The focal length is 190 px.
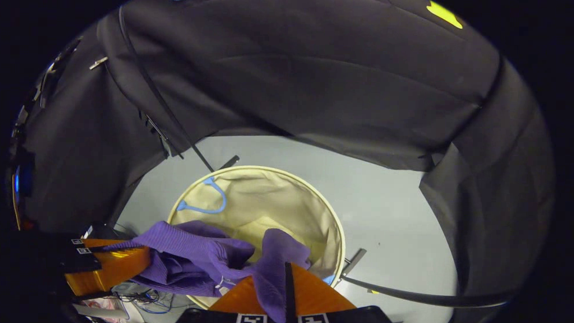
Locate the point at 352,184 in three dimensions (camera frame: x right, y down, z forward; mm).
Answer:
(316, 119, 841)

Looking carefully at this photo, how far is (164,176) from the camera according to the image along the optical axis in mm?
917

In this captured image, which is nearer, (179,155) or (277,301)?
(277,301)

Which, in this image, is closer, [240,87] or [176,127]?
[240,87]

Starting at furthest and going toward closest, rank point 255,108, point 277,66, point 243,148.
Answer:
point 243,148 → point 255,108 → point 277,66

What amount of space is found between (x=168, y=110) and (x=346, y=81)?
866mm

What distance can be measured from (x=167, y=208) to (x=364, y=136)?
106.5 centimetres

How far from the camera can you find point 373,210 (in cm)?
75.4

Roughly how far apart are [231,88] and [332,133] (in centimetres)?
51.2

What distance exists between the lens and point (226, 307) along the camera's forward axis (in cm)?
6.6

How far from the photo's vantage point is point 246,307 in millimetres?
67

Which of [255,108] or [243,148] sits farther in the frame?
[243,148]

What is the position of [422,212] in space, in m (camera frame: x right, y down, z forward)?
(0.704, 0.266, 0.732)

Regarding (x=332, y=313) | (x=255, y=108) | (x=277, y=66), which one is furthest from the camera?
(x=255, y=108)

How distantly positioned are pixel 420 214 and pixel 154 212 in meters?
1.39

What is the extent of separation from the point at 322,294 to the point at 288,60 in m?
0.71

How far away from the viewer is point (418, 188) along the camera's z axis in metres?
0.82

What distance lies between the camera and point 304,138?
922 mm

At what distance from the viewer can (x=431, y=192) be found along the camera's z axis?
2.583 feet

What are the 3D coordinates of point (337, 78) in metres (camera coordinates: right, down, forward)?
(0.185, -0.351, 0.608)

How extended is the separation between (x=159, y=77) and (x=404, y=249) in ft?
4.80

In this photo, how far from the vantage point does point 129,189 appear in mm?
828

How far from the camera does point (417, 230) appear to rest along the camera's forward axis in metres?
0.67
